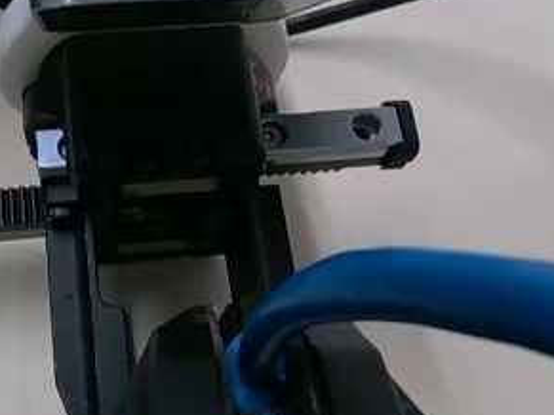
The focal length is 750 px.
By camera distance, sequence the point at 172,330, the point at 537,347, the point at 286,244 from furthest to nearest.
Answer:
the point at 286,244 > the point at 172,330 > the point at 537,347

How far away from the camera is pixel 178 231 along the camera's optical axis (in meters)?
0.16

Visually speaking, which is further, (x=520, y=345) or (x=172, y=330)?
(x=172, y=330)

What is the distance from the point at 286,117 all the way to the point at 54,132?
0.05 m

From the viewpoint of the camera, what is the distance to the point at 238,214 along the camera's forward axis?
0.15 meters

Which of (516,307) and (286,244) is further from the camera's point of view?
(286,244)

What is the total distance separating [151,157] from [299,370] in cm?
6.2

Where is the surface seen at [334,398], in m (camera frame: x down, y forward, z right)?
(0.018, 0.071, 0.005)

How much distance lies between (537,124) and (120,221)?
156mm

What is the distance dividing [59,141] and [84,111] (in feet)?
0.03

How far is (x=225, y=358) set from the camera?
0.258 feet

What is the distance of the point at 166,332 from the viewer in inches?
3.27

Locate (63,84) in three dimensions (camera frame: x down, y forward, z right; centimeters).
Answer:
(-2.1, 12.9, -3.7)

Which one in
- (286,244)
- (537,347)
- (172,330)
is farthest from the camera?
(286,244)

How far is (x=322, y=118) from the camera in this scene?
0.521 ft

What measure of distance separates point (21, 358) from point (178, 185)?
0.07 m

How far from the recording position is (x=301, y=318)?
7.0 centimetres

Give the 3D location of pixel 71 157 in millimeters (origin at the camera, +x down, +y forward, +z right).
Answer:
(-9, 129, -36)

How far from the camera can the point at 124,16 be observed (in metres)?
0.10

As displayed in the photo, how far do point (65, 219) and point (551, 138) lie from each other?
16.9 cm

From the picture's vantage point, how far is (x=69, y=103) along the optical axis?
12.8 centimetres

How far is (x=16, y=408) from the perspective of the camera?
17.0cm

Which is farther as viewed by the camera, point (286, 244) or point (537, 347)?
point (286, 244)
